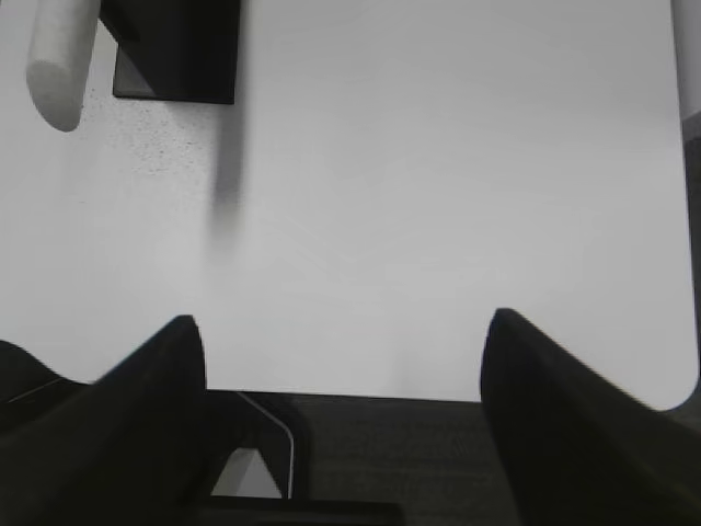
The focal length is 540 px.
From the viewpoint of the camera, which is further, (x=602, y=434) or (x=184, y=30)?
(x=184, y=30)

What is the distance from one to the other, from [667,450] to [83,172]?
14.00 inches

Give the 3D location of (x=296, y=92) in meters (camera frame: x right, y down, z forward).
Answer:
(-0.038, -0.100, 0.359)

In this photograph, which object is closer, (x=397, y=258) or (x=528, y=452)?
(x=528, y=452)

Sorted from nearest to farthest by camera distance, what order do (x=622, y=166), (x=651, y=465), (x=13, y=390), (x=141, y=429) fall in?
1. (x=651, y=465)
2. (x=141, y=429)
3. (x=13, y=390)
4. (x=622, y=166)

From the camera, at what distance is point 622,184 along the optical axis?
35.8 cm

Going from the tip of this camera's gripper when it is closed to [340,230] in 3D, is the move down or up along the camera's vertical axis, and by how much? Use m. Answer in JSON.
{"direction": "up", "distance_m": 0.033}

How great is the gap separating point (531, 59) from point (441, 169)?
10.0 cm

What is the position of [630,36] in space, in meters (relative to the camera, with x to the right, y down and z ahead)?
(0.192, -0.142, 0.374)

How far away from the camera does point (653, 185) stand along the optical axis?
1.176 ft

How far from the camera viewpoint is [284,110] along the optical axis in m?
0.36

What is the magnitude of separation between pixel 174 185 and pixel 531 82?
247 millimetres

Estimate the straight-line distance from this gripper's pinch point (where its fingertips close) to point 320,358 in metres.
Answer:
0.22

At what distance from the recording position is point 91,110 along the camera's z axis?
1.155 feet

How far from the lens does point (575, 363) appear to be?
3.70 inches

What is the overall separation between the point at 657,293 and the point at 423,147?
0.18 m

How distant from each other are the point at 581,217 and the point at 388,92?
15.1 centimetres

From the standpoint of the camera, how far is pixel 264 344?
0.33 meters

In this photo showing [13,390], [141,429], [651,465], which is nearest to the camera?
[651,465]

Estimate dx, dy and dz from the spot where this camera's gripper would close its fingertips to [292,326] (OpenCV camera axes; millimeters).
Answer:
(-36, 27, 215)

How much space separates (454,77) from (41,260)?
291 mm

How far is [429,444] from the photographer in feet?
2.60

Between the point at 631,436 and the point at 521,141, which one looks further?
the point at 521,141

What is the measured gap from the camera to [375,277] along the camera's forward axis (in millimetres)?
342

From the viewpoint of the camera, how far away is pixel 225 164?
350mm

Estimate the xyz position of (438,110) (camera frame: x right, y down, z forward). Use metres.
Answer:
(0.058, -0.089, 0.361)

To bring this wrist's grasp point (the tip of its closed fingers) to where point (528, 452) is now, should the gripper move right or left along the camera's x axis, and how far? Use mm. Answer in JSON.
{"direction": "right", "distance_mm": 33}
